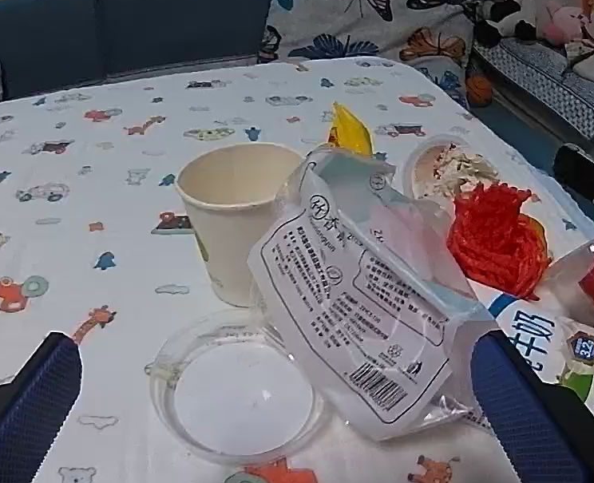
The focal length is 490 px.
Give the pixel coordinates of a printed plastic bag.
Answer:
(354, 302)

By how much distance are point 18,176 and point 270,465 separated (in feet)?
1.191

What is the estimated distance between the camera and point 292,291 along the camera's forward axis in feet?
0.719

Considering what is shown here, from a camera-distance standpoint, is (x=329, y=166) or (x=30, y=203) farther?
(x=30, y=203)

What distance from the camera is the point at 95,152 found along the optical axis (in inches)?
17.84

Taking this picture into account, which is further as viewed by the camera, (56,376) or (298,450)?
(298,450)

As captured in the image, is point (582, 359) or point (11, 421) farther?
point (582, 359)

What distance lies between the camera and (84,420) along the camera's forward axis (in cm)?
23.4

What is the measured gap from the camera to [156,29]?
1.200m

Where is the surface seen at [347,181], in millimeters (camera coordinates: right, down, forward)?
(24, -27, 226)

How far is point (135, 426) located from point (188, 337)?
0.066 meters

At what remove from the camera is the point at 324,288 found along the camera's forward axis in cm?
21.2

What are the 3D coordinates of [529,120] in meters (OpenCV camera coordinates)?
(0.631, -0.314, 1.193)

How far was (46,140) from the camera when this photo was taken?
474 mm

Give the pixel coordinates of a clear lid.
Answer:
(235, 389)

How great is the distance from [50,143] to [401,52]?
990 mm

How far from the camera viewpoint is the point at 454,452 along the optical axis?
8.91 inches

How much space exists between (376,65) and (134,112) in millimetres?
334

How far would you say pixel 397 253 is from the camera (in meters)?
0.220
